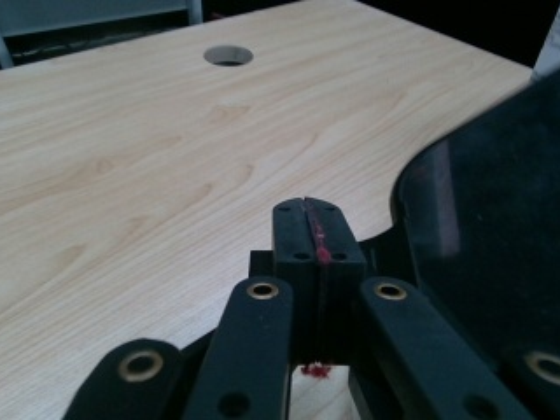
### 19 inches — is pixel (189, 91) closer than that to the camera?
Yes

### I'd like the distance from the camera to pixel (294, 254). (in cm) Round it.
8 centimeters.

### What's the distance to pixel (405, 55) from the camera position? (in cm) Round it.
The camera is 41 centimeters from pixel (405, 55).

